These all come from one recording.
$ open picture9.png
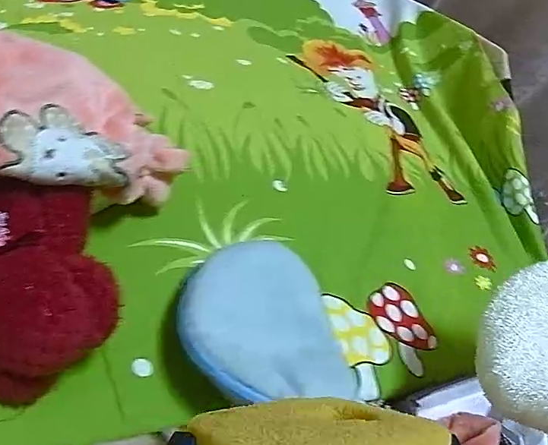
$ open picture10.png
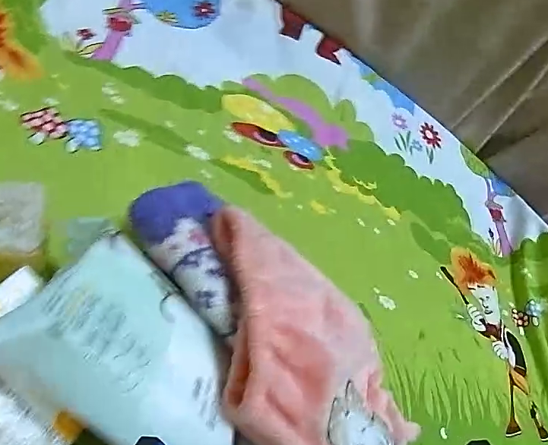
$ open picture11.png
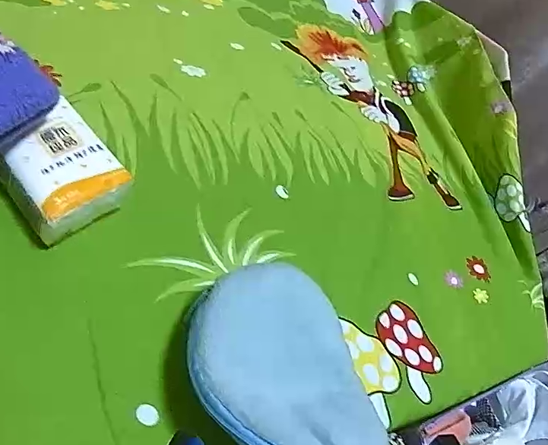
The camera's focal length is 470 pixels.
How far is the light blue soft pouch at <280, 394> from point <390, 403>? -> I get 4.3 in.
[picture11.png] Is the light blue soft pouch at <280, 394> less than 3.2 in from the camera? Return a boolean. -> false
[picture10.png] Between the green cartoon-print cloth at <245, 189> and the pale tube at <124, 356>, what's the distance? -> It's about 9.6 in.
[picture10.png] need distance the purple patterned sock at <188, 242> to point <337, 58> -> They're about 17.6 in apart.
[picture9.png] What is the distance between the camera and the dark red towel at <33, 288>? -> Looks like 6.7 in.
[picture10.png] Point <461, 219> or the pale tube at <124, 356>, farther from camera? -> That's point <461, 219>.
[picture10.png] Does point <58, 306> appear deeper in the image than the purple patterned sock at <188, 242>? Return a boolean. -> false
